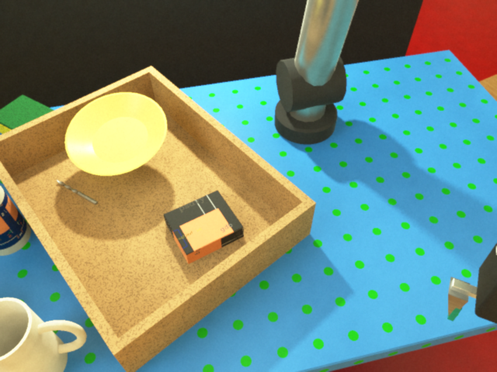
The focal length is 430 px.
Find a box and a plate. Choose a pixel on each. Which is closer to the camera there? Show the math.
Box: at (203, 226), depth ≈ 59.4 cm
Plate: at (116, 133), depth ≈ 66.3 cm
Comparison: 59.4 < 66.3
Closer to the camera: box
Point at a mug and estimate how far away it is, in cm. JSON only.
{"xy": [36, 340], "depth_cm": 43.5}
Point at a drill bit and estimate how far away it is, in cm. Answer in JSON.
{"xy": [78, 193], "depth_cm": 65.7}
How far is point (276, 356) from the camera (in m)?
0.511
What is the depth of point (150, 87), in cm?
76.6
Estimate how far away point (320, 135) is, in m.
0.717
